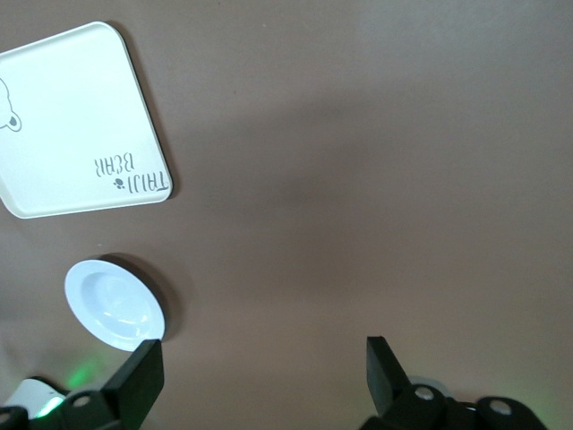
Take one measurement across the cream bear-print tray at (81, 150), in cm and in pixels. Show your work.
True span ≈ 27.0 cm
Opposite edges: (36, 42), (92, 209)
Span in pixels = √((92 - 36)² + (209 - 42)²) = 176 px
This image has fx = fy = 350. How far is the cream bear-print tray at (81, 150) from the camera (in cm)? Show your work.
Distance from the camera = focal length × true span / span in pixels = 350 × 27.0 / 176 = 53.7 cm
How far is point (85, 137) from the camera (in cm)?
56.1
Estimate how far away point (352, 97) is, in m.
0.432
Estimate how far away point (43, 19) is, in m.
0.497
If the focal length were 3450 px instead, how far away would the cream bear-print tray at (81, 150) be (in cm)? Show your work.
Distance from the camera = focal length × true span / span in pixels = 3450 × 27.0 / 176 = 529.3 cm
